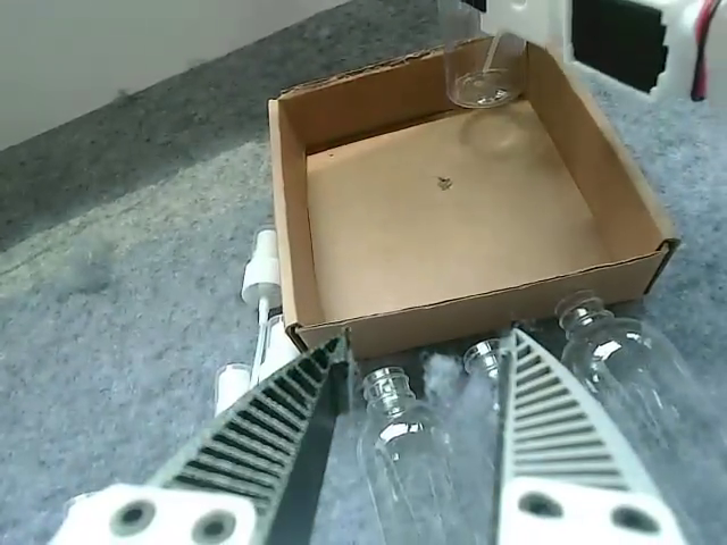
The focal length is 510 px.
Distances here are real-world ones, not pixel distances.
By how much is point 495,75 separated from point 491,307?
130 mm

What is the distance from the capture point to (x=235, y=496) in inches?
3.29

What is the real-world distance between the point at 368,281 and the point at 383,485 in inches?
3.73

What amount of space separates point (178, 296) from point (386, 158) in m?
0.140

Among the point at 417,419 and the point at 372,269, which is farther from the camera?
the point at 372,269

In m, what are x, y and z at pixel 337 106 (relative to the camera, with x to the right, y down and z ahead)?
(-0.014, -0.095, 0.296)

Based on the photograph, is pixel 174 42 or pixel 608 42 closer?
pixel 608 42

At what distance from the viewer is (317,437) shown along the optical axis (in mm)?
109

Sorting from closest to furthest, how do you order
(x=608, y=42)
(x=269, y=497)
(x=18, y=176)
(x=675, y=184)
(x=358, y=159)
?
1. (x=269, y=497)
2. (x=608, y=42)
3. (x=675, y=184)
4. (x=358, y=159)
5. (x=18, y=176)

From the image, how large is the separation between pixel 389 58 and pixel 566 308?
229 mm

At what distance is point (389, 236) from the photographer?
26.7 cm

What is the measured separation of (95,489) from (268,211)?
6.38 inches

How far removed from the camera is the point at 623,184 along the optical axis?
21.4 centimetres

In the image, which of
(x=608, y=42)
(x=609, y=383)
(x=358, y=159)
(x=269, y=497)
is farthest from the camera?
(x=358, y=159)

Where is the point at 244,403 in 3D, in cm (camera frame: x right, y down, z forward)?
(-2.4, 2.7, 10.4)

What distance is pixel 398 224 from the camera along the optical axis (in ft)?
0.887

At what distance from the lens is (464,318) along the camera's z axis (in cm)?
21.0

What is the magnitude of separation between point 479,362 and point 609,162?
0.347 ft

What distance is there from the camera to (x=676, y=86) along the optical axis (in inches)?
5.30

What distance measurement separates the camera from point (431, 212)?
270mm

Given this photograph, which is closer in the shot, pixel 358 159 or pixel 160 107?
pixel 358 159

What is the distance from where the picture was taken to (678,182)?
25.1cm

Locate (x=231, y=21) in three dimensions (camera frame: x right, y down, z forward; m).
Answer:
(-0.098, -0.188, 0.386)
